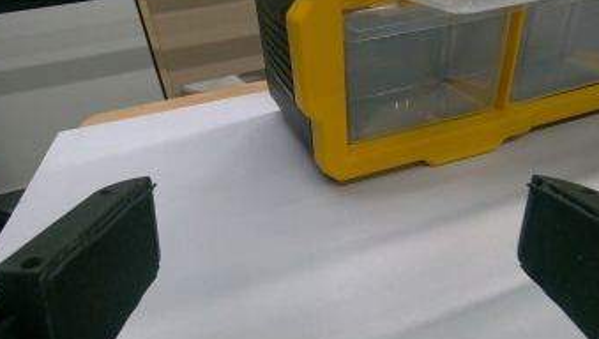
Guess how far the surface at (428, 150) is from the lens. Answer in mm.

249 mm.

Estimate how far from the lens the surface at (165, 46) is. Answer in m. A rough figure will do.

1.30 m.

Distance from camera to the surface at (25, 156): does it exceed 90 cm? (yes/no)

Yes.

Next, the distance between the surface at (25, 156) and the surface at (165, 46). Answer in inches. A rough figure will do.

24 in.

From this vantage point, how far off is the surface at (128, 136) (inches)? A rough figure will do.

14 in.

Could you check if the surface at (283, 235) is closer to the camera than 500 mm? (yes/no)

Yes.

